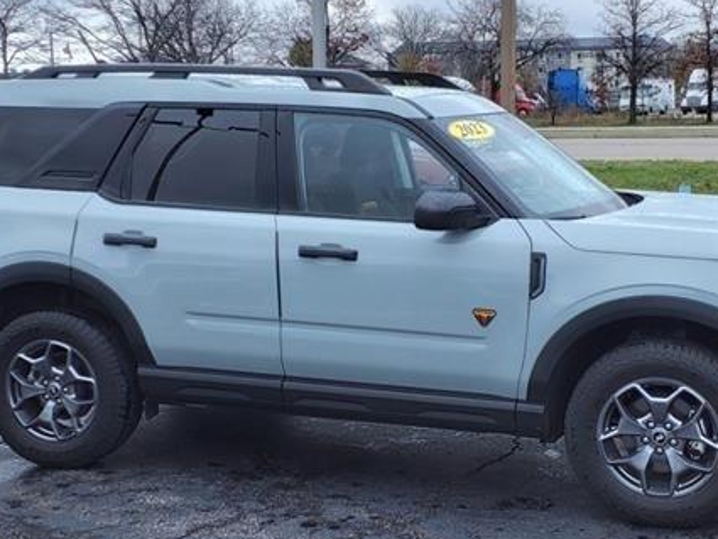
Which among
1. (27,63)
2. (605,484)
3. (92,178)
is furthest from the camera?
(27,63)

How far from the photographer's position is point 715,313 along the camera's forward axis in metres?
4.33

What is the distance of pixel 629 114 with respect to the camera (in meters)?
48.4

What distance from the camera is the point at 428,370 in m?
4.82

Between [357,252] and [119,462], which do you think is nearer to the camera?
[357,252]

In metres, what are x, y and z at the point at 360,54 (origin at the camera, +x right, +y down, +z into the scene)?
(0.07, -8.23, 42.82)

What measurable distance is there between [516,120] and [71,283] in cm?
239

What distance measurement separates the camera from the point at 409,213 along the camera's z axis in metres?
4.91

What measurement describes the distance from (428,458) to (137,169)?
205cm

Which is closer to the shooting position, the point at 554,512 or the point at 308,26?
the point at 554,512

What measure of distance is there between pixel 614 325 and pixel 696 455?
0.63 metres

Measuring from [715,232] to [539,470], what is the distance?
160cm

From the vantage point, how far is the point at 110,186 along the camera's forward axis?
548 cm

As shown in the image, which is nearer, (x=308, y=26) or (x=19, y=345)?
(x=19, y=345)

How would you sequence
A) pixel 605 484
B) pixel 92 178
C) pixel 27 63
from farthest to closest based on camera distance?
pixel 27 63, pixel 92 178, pixel 605 484

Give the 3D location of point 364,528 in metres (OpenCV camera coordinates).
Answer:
(0.02, 1.11, 4.74)

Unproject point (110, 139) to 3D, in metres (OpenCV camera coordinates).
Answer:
(-1.21, -0.64, 5.52)

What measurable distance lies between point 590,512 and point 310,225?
178cm

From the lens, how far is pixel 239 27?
126 feet

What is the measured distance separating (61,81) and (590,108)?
48.6 metres

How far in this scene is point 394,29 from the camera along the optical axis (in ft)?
168

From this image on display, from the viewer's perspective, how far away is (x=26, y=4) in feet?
171

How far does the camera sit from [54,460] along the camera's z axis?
5621 mm
